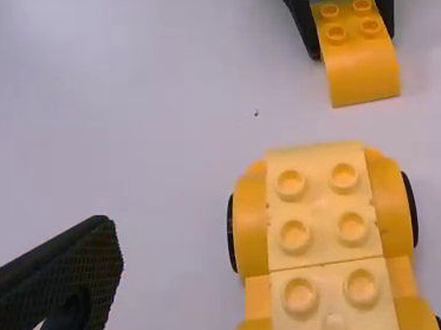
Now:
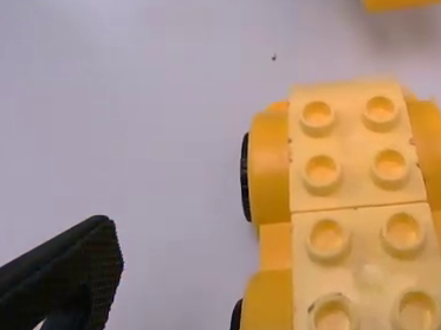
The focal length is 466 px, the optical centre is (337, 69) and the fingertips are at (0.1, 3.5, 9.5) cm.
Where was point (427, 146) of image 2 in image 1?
[386, 200]
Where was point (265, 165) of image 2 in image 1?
[247, 224]
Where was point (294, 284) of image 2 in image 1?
out of view
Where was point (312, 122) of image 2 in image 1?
[286, 189]
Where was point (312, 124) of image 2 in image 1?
[286, 192]
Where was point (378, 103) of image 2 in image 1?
[342, 169]
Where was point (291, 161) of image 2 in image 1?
[269, 224]
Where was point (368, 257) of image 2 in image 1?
[333, 309]
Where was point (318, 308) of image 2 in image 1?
out of view
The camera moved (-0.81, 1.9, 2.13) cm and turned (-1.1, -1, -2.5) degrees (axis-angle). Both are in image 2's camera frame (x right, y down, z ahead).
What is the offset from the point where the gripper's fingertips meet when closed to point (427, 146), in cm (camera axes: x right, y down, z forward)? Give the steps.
In image 1: (386, 200)
Lens distortion: small
Corrected for the turn = (386, 200) rotated by (1.1, 1, 2.5) degrees = (388, 193)
Parallax in y = 193 - 146 = 47 px
Pixels from centre = 193 - 69 = 124 px
Depth = (focal length * move down - pixels from centre * move ahead) / parallax = (466 * 1.9 - 124 * 2.13) / 47 = (885.4 - 264.12) / 47 = 621.28 / 47 = 13.2 cm
Right of the camera = (x - centre x) * depth / focal length = (427 - 337) * 13.2 / 466 = 2.5 cm
Down from the camera = (y - centre y) * depth / focal length = (146 - 69) * 13.2 / 466 = 2.2 cm
Offset = (right, down, depth) - fingertips = (2.5, 2.2, 13.2) - (0.1, 3.5, 9.5) = (2.4, -1.3, 3.7) cm
Is that point where the fingertips would close? no
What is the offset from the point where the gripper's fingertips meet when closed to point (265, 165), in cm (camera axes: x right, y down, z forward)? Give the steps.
In image 1: (247, 224)
Lens distortion: small
Corrected for the turn = (247, 224) rotated by (1.1, 1, 2.5) degrees = (250, 210)
Parallax in y = 210 - 165 = 45 px
Pixels from centre = 210 - 69 = 141 px
Depth = (focal length * move down - pixels from centre * move ahead) / parallax = (466 * 1.9 - 141 * 2.13) / 45 = (885.4 - 300.33) / 45 = 585.07 / 45 = 13.0 cm
Right of the camera = (x - centre x) * depth / focal length = (265 - 337) * 13.0 / 466 = -2.0 cm
Down from the camera = (y - centre y) * depth / focal length = (165 - 69) * 13.0 / 466 = 2.7 cm
Offset = (right, down, depth) - fingertips = (-2.0, 2.7, 13.0) - (0.1, 3.5, 9.5) = (-2.1, -0.8, 3.5) cm
Is that point where the fingertips would close? no
